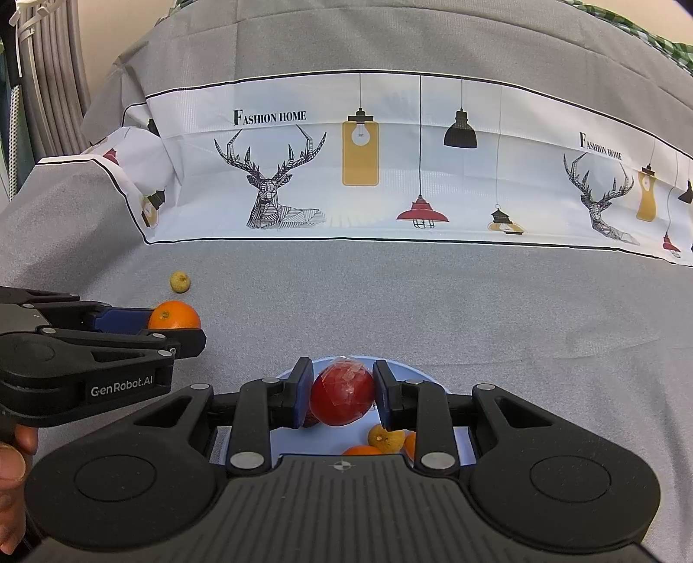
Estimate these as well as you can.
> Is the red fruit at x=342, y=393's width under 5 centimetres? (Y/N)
Y.
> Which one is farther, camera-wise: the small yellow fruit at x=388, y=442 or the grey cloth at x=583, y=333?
The grey cloth.
